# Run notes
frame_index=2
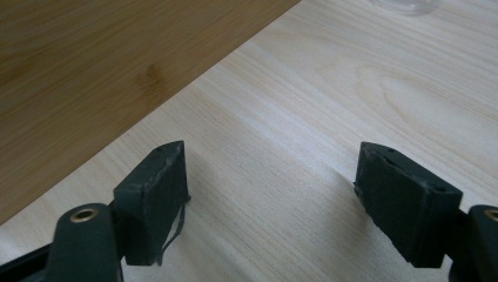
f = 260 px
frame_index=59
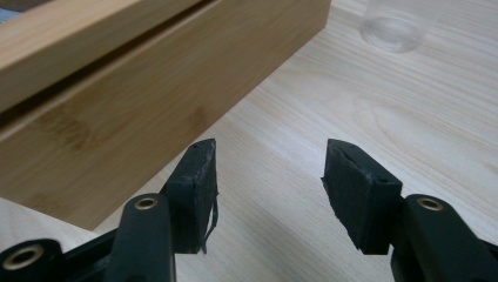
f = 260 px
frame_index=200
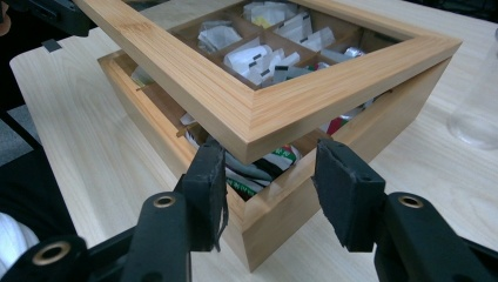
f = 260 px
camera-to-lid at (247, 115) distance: 0.092 m
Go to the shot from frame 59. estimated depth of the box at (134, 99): 0.111 m
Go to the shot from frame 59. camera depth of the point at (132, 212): 0.064 m
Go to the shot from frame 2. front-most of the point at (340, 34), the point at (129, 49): the point at (129, 49)
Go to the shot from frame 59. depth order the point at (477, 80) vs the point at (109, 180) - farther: the point at (477, 80)
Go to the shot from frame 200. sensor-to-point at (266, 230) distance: 0.147 m
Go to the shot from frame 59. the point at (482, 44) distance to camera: 0.199 m
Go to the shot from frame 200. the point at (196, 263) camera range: 0.187 m
